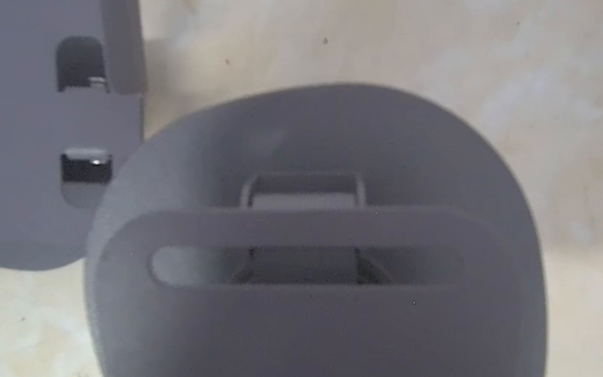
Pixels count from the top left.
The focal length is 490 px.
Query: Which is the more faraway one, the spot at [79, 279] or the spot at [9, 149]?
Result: The spot at [79, 279]
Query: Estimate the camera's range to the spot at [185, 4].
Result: About 5.5 in
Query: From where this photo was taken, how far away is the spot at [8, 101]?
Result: About 5.1 in
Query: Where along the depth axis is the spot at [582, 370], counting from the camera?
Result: About 5.5 in
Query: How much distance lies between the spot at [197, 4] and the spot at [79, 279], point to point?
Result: About 3.4 in
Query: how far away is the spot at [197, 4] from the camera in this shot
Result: About 5.5 in
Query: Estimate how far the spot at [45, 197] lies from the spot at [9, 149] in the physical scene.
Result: About 0.6 in
